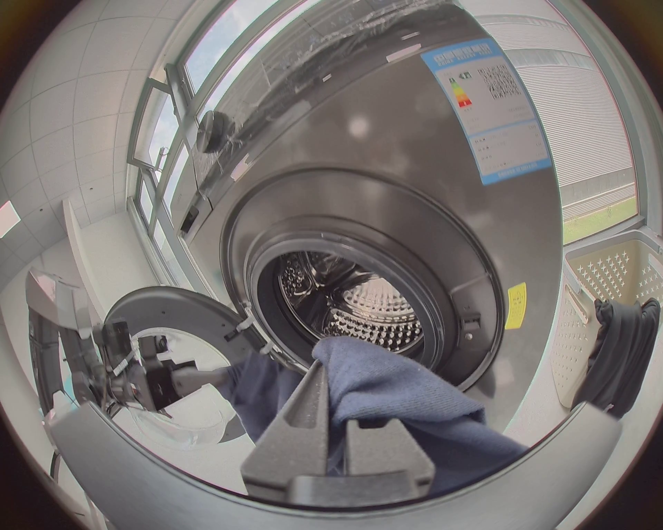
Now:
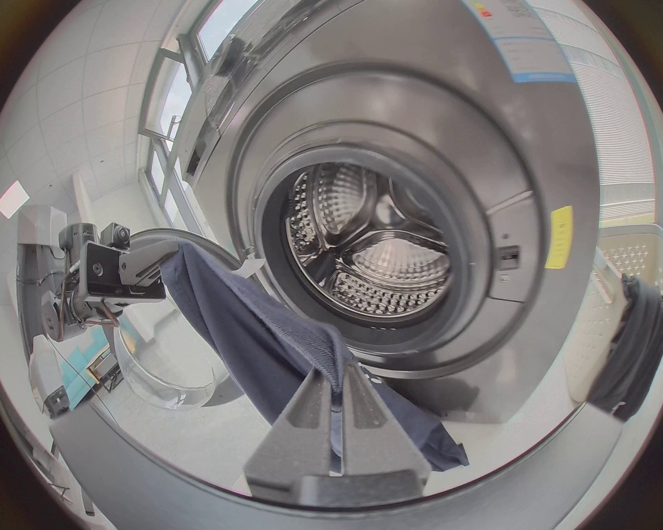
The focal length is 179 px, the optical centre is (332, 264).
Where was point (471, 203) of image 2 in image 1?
[436, 285]
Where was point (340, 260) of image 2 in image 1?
[330, 297]
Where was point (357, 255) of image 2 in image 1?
[346, 292]
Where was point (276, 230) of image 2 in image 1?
[270, 287]
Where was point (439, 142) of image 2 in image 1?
[407, 239]
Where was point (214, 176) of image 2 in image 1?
[208, 240]
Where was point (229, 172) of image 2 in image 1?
[222, 241]
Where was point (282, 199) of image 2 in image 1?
[274, 263]
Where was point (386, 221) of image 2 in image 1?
hidden
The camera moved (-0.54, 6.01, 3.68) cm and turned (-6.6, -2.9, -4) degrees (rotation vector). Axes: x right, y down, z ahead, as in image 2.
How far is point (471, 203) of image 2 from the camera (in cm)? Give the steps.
Same point in image 1: (436, 285)
Lens distortion: too large to triangulate
Depth by eye ~ 11.9 cm
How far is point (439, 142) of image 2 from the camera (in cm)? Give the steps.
Same point in image 1: (407, 239)
Lens distortion: too large to triangulate
Depth by eye ~ 10.9 cm
